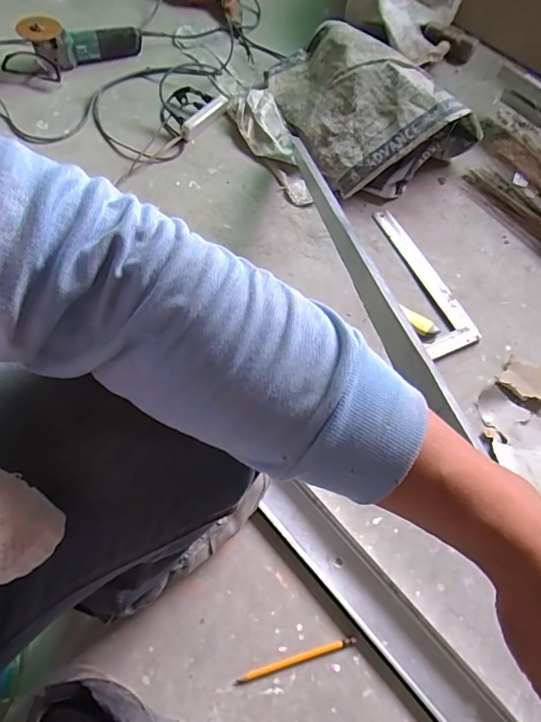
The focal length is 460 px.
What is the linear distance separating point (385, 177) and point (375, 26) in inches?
18.76

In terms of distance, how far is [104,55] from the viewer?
44.40 inches

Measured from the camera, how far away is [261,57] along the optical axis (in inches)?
46.04

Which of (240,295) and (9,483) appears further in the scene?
(9,483)

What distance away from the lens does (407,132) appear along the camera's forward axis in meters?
0.932

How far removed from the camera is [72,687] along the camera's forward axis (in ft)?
1.695

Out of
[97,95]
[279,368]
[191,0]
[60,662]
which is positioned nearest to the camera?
[279,368]

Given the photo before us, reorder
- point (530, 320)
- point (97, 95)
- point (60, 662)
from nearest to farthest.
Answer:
1. point (60, 662)
2. point (530, 320)
3. point (97, 95)

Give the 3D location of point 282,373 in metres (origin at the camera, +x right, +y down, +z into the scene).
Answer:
(0.005, 0.005, 0.206)

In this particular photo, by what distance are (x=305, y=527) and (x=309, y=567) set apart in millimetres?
56

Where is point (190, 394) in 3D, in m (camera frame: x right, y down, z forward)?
(-0.036, 0.015, 0.209)

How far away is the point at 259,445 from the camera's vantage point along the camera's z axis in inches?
8.45

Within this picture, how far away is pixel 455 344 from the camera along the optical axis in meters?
0.834

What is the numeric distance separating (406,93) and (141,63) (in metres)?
0.711

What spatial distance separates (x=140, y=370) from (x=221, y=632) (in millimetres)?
553

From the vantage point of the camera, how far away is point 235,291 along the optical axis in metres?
0.206

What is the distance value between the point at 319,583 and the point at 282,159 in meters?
0.847

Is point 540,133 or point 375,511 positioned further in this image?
point 540,133

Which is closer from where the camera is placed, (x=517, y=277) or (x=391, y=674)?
(x=391, y=674)

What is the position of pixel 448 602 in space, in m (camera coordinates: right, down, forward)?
(0.253, 0.342, 0.654)

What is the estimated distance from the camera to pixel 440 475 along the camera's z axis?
0.208m

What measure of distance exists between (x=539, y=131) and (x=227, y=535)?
3.900ft

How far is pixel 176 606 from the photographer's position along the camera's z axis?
641 millimetres
